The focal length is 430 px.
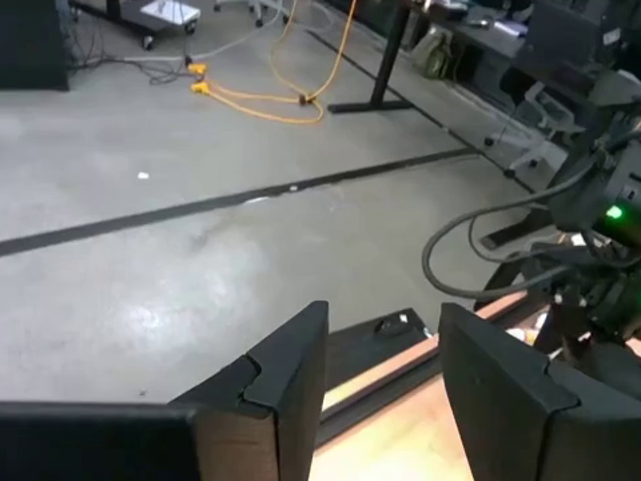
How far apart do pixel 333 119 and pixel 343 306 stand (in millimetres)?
1514

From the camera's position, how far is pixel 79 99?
2.26 m

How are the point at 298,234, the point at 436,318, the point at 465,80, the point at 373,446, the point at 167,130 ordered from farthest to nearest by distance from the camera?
the point at 465,80 > the point at 167,130 > the point at 298,234 > the point at 436,318 > the point at 373,446

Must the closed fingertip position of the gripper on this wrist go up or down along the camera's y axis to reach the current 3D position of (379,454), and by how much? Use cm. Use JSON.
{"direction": "down", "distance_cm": 15.8}

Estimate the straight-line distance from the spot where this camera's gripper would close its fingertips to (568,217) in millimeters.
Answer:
275

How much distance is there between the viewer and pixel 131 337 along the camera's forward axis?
52.10 inches

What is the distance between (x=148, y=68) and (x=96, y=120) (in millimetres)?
716

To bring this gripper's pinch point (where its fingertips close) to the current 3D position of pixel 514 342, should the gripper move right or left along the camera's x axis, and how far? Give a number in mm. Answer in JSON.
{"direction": "right", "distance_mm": 21}

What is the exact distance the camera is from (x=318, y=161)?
2.32 metres

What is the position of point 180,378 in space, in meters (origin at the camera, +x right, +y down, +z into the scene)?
(-0.400, 0.398, 1.255)

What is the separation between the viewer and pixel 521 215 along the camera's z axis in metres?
2.35

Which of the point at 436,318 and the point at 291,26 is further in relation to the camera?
the point at 291,26

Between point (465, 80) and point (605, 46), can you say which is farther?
point (465, 80)

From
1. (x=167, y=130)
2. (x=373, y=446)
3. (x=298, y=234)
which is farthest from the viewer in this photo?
(x=167, y=130)

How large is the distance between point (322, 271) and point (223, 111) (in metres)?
1.30

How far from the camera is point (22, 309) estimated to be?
132.0 centimetres

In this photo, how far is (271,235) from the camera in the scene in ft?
5.88

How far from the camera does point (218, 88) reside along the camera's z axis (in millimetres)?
2699

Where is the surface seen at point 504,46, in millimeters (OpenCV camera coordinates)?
(854, -903, 1963)

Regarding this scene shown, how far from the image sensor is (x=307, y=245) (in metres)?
1.80

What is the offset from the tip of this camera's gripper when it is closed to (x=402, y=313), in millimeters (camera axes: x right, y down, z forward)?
(164, 138, 824)

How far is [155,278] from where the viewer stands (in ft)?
4.95

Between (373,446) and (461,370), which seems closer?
(461,370)

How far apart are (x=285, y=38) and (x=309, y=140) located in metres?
1.69

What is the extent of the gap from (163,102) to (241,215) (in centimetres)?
102.5

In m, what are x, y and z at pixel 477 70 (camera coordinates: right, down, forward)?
(1.315, -1.425, 3.552)

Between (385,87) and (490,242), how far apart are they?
1.42m
